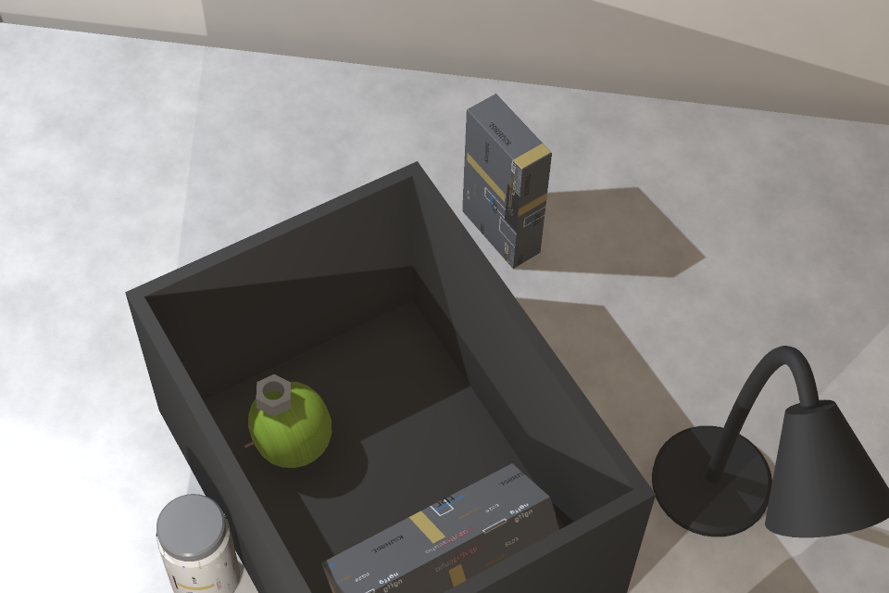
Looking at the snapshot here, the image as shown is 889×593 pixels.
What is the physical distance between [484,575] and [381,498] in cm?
29.1

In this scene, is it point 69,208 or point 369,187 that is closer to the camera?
point 369,187

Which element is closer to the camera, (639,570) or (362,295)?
(639,570)

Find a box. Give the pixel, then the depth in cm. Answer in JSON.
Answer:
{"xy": [505, 180], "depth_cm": 157.9}

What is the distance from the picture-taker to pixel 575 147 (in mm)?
1770

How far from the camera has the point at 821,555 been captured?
1504 mm

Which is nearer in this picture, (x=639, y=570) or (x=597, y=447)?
(x=597, y=447)

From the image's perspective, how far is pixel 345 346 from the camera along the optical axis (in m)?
1.62

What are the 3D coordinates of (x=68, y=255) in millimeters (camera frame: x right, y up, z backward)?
(-404, 44, -1680)

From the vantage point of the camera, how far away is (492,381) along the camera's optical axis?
1521mm

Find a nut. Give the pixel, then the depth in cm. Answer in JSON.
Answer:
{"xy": [269, 386], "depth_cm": 148.6}

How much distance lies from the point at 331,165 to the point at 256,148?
0.09 meters

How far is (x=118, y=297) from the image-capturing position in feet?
5.42

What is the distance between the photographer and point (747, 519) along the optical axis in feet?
4.93

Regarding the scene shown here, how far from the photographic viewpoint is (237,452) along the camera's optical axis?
5.088 feet

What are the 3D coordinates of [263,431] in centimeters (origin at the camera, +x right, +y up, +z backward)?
(-17.2, -12.8, -148.7)

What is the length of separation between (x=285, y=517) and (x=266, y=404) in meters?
0.12

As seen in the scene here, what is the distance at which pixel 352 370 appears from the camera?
1.60 meters

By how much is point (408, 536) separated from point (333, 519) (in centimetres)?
11.6
